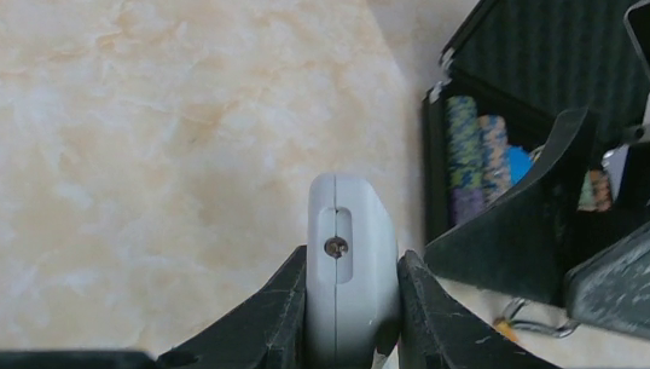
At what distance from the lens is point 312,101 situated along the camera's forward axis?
19.54 inches

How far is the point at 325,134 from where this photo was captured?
0.489 m

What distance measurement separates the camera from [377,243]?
11.3cm

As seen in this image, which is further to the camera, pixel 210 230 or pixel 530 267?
pixel 210 230

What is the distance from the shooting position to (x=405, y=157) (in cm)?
53.2

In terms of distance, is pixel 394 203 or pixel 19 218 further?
pixel 394 203

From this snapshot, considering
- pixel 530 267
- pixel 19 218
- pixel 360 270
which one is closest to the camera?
pixel 360 270

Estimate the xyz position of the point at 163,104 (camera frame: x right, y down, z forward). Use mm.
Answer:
(-125, -62, 415)

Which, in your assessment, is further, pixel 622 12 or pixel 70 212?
pixel 622 12

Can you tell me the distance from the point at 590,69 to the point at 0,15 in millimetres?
573

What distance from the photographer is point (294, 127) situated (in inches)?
18.63

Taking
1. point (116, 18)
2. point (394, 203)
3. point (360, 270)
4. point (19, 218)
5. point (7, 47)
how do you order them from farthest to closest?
point (394, 203)
point (116, 18)
point (7, 47)
point (19, 218)
point (360, 270)

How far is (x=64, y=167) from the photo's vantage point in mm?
361

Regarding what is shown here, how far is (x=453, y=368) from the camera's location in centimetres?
6.8

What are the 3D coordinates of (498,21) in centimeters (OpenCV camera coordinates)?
(17.8, -16.7, 52.7)

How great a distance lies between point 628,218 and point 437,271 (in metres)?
0.089

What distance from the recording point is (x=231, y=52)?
0.468 metres

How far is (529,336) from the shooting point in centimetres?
52.9

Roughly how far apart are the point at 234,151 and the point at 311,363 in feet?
1.101

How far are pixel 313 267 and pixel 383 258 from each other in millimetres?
16

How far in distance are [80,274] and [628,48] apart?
1.937 feet

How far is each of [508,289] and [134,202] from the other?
0.861 ft

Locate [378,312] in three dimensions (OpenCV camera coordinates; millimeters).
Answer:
(11, 27, 108)
